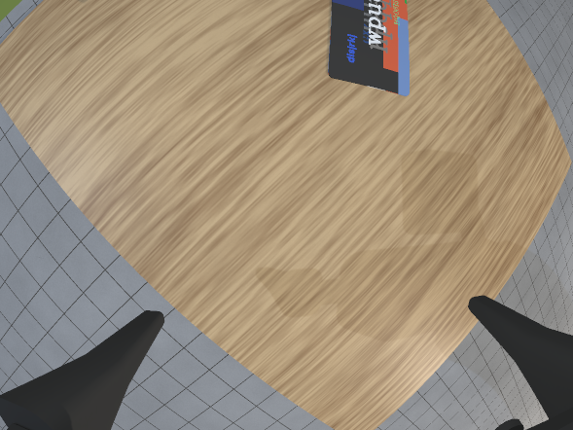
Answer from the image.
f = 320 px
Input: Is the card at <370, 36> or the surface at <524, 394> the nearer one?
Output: The card at <370, 36>.
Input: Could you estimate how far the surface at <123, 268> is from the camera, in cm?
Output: The depth is 15 cm.
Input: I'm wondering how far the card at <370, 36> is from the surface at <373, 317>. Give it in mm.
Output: Roughly 172 mm in a straight line.
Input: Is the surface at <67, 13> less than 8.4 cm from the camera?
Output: no
